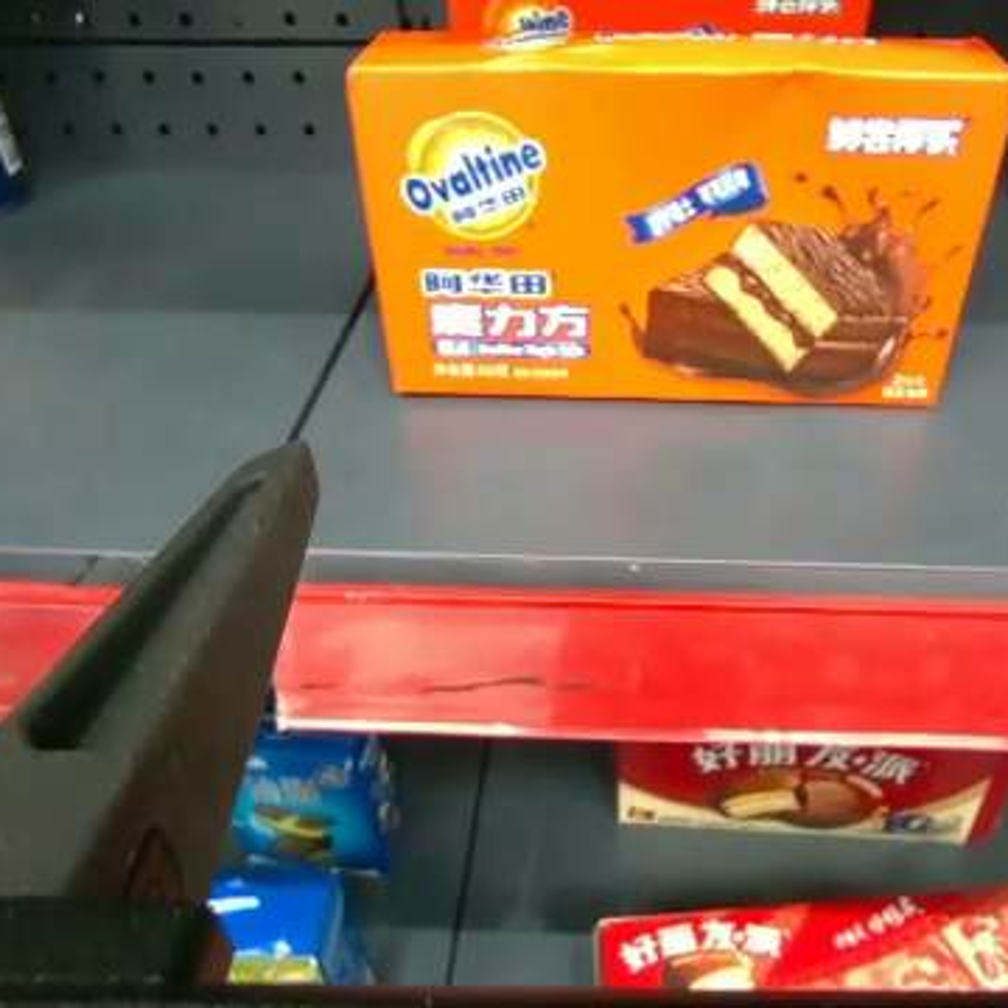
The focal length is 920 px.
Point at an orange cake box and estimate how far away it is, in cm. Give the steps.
Pixel: (679, 211)
Endpoints: (369, 215), (985, 223)
Size in the image = sqrt((985 - 369)^2 + (223 - 215)^2) = 616 px
Real size ≈ 18.8 cm
Depth = focal length * real size / size in the image = 920 * 18.8 / 616 = 28.1 cm
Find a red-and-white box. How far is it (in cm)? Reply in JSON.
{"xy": [984, 939], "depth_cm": 49.7}
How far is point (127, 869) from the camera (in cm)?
7.1
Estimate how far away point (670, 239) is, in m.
0.284
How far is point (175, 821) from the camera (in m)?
0.080
